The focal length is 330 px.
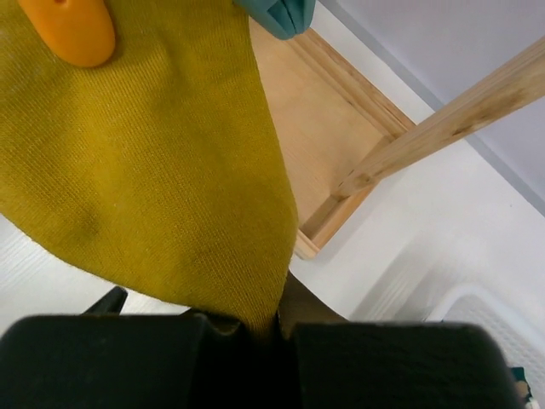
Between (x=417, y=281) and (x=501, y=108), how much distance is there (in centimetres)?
33.4

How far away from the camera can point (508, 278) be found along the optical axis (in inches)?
19.49

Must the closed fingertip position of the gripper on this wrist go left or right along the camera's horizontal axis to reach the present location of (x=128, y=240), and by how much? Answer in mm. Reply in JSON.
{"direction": "left", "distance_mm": 32}

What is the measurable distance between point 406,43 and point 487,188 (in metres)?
0.258

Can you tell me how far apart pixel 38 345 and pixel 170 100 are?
0.068 meters

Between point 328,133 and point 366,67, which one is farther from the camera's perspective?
point 366,67

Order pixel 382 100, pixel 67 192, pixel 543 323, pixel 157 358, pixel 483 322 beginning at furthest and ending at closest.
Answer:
1. pixel 543 323
2. pixel 382 100
3. pixel 483 322
4. pixel 67 192
5. pixel 157 358

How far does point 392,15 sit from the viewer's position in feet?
1.622

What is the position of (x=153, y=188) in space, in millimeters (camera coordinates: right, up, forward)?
(-29, 5, 81)

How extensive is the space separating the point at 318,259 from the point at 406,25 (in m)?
0.369

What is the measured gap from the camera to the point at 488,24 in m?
0.411

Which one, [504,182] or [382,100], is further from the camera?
[504,182]

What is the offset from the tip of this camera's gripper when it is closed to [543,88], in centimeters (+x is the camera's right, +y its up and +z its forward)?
(14.0, 8.0, 1.7)

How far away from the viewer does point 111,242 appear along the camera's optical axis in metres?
0.083

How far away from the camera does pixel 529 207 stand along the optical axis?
1.711 feet

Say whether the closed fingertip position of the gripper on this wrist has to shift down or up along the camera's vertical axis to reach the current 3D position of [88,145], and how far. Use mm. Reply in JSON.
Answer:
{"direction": "up", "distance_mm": 36}

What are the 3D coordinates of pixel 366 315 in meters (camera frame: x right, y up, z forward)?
(0.128, -0.147, 0.452)

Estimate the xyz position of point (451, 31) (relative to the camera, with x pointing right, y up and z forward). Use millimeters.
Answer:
(244, 239, 449)

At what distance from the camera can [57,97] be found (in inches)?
3.26

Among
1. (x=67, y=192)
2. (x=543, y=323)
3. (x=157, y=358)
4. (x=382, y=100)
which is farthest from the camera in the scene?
(x=543, y=323)

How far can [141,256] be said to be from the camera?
0.082m

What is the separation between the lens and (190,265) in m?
0.078

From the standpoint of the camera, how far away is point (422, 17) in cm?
46.3

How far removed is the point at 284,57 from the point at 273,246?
0.469 meters

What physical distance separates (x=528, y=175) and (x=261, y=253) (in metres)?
0.612

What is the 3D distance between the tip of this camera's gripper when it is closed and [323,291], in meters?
0.321

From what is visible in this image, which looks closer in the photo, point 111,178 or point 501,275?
point 111,178
